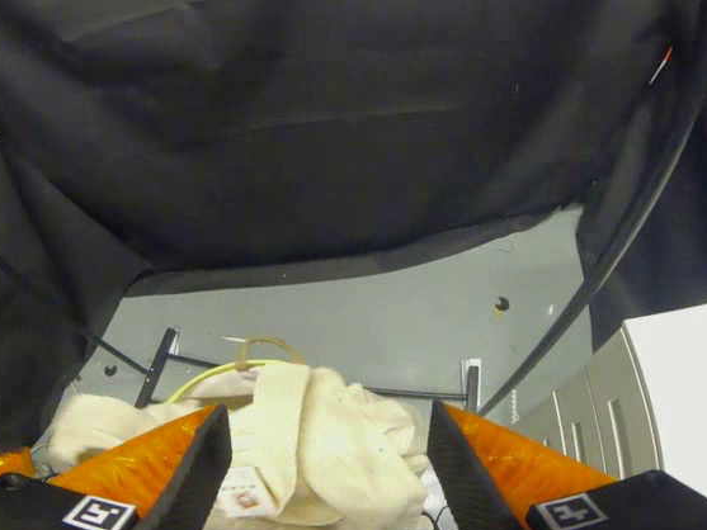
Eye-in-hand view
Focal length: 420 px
- Depth to the point at (269, 107), please. Answer in m. Digits only.
= 0.731
- Say how far the point at (269, 107) is from the point at (372, 296). Answer in m. Digits only.
= 0.587
- Q: distance between the point at (221, 422) and the point at (121, 389) (m)? Digits only.
= 1.163
- Between the point at (409, 102) and the point at (620, 103), what's the distance (m)? Digits only.
= 0.548
- Which is closer to the camera if you compare the point at (372, 296) and the point at (221, 422)?
= point at (221, 422)
- i need the depth for the point at (121, 389)
Answer in m. Digits only.
= 1.032
